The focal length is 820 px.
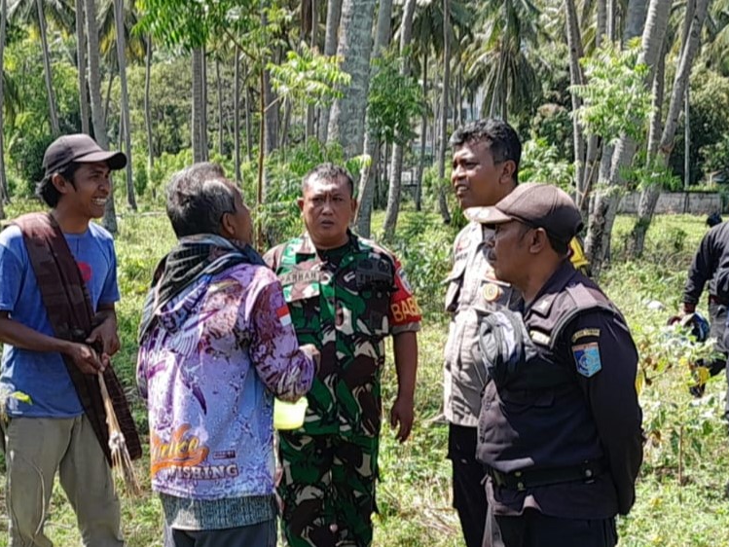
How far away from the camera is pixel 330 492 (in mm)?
3325

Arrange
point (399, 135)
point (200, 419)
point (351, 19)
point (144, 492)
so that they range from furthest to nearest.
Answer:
point (399, 135) → point (351, 19) → point (144, 492) → point (200, 419)

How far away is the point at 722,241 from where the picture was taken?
505cm

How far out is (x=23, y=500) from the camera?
3.16 meters

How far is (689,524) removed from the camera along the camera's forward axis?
402 centimetres

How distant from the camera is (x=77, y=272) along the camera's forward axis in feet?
10.6

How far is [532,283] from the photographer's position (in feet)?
8.00

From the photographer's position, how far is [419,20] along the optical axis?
29236 millimetres

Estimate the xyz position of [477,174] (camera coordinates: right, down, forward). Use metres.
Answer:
(0.47, -0.42, 3.46)

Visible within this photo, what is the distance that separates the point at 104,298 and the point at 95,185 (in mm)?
513

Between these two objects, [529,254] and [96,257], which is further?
[96,257]

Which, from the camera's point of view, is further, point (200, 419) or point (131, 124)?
point (131, 124)

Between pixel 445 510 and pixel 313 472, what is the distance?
1.32m

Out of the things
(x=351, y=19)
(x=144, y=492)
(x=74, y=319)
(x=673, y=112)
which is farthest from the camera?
(x=673, y=112)

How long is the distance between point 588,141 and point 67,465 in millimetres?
9694

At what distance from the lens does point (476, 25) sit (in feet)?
112

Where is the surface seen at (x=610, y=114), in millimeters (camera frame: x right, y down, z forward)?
(2285, -1477, 7640)

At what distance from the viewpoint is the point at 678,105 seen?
1234 cm

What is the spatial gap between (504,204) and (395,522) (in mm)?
2370

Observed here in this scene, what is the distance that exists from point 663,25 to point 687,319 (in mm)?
5192

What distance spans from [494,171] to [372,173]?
5833mm

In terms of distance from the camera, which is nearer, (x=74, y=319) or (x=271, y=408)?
(x=271, y=408)

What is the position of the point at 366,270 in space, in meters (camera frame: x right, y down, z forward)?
(0.01, -0.01, 3.32)
